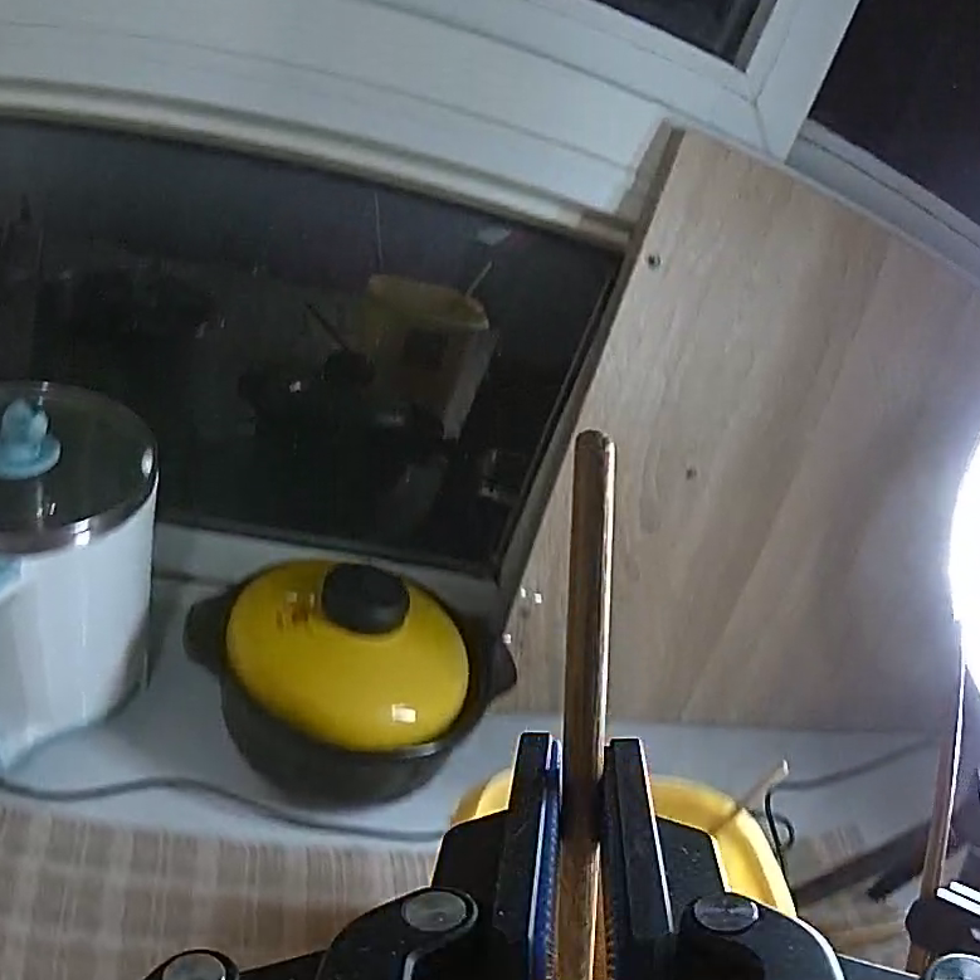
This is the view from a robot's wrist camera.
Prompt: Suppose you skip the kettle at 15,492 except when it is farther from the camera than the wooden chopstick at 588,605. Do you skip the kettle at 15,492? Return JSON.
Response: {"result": "no"}

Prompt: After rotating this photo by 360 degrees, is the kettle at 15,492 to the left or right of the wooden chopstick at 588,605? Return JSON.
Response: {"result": "left"}

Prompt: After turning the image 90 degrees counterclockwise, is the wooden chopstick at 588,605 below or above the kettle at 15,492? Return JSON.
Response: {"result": "above"}

